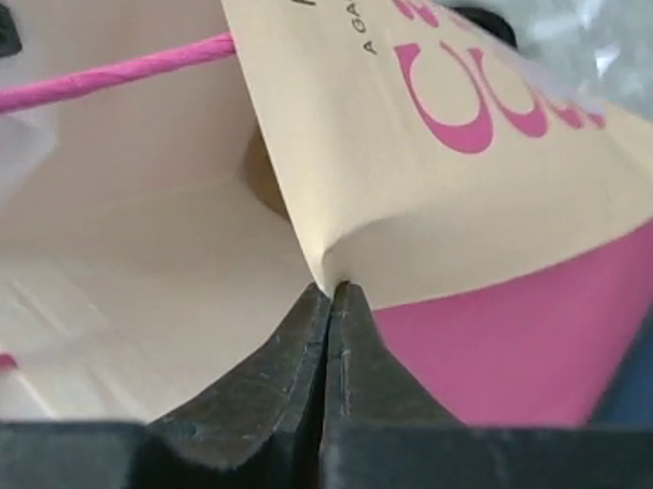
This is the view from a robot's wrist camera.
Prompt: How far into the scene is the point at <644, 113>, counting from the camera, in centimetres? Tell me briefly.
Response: The z-distance from the camera to the point at <644, 113> is 46.8 cm.

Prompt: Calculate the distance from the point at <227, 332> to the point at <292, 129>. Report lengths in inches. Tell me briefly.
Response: The 3D distance between the point at <227, 332> and the point at <292, 129> comes to 5.4 in.

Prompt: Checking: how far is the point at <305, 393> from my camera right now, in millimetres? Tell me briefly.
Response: The depth of the point at <305, 393> is 89 mm.

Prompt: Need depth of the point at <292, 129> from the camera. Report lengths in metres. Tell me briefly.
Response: In this image, the depth of the point at <292, 129> is roughly 0.140 m.

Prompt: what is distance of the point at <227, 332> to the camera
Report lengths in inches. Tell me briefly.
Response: The camera is separated from the point at <227, 332> by 10.3 in.

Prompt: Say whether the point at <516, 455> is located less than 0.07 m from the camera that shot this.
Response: yes

